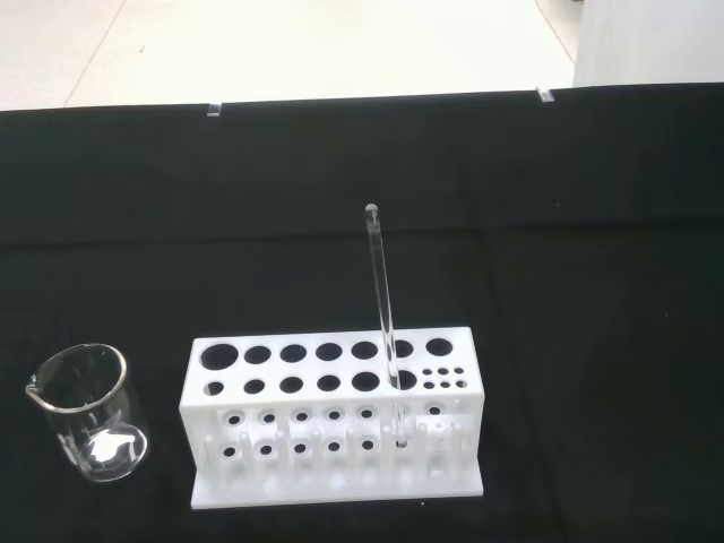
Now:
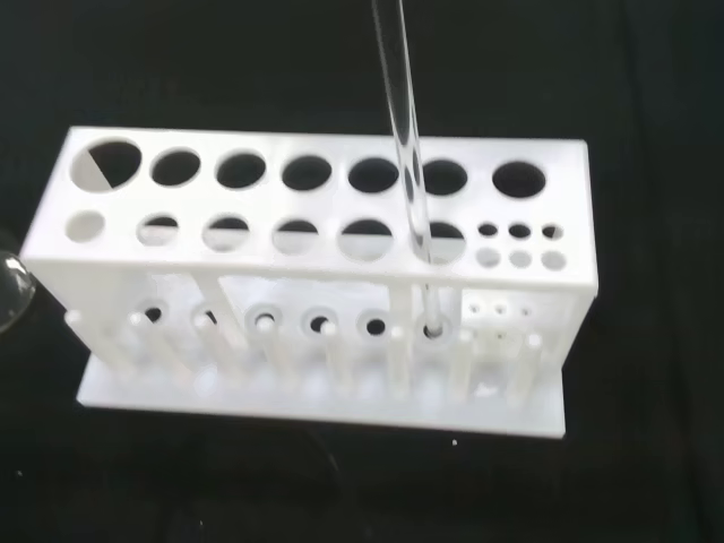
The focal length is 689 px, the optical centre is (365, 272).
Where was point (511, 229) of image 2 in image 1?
[439, 370]
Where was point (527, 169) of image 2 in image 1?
[442, 341]
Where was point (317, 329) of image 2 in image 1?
[334, 449]
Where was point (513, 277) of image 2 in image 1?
[442, 393]
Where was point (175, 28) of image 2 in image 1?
[217, 283]
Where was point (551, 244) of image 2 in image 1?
[459, 376]
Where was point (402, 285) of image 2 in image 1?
[387, 403]
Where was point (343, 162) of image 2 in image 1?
[347, 345]
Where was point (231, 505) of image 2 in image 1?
out of view
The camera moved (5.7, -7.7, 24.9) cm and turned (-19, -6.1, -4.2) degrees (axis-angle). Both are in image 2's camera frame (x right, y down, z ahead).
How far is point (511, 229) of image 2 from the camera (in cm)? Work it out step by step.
Same point in image 1: (439, 370)
Lens distortion: small
Without the rotation = (439, 370) rotated by (19, 6.1, 4.2) degrees = (517, 147)
Disparity in y = 147 - 229 = -82 px
Pixels from centre = 147 - 272 = -125 px
Depth = (focal length · move down - pixels from centre · move ahead) / disparity = (689 · (-7.7) - (-125) · 24.9) / (-82) = (-5305.3 - (-3112.5)) / (-82) = -2192.8 / (-82) = 26.7 cm
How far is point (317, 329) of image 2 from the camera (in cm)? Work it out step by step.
Same point in image 1: (334, 449)
Lens distortion: small
Without the rotation = (334, 449) rotated by (19, 6.1, 4.2) degrees = (404, 217)
Disparity in y = 217 - 329 = -112 px
Pixels from centre = 217 - 272 = -55 px
Depth = (focal length · move down - pixels from centre · move ahead) / disparity = (689 · (-7.7) - (-55) · 24.9) / (-112) = (-5305.3 - (-1369.5)) / (-112) = -3935.8 / (-112) = 35.1 cm
